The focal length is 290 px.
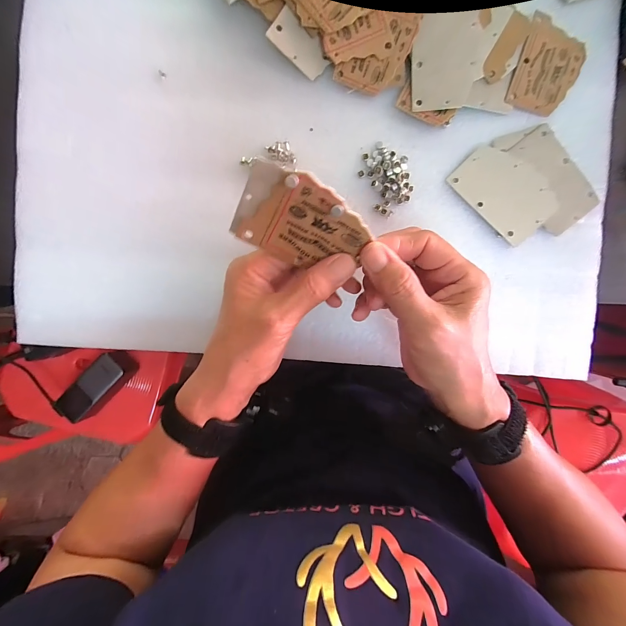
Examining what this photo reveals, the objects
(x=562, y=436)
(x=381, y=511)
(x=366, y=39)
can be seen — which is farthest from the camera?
(x=562, y=436)

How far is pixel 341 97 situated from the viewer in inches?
10.19

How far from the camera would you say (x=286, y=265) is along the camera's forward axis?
198 mm

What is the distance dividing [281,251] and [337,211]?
0.147ft

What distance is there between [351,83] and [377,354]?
0.241m

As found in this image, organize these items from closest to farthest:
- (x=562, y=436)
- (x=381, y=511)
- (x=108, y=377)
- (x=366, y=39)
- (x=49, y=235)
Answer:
1. (x=381, y=511)
2. (x=366, y=39)
3. (x=49, y=235)
4. (x=108, y=377)
5. (x=562, y=436)

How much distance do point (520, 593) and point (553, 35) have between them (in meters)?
0.417

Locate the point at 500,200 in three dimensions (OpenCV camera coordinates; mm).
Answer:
(164, -98, 252)

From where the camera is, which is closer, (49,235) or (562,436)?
(49,235)

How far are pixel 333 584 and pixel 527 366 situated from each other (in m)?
0.231

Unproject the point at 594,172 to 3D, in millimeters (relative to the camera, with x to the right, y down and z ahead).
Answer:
(251, -126, 256)

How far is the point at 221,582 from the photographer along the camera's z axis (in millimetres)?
159

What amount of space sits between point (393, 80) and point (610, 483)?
0.761m

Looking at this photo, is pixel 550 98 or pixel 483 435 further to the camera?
pixel 550 98

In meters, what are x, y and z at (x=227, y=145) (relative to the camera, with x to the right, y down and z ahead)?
(-0.079, -0.157, 0.274)

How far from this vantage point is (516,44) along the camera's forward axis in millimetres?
245

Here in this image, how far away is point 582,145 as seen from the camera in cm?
26.2

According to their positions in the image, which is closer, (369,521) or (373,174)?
(369,521)

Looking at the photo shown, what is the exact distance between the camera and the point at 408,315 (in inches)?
6.93

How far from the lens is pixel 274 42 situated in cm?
24.9

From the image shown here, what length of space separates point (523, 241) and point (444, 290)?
0.129 meters

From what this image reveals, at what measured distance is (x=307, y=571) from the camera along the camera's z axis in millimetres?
168

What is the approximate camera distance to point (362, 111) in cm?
25.8
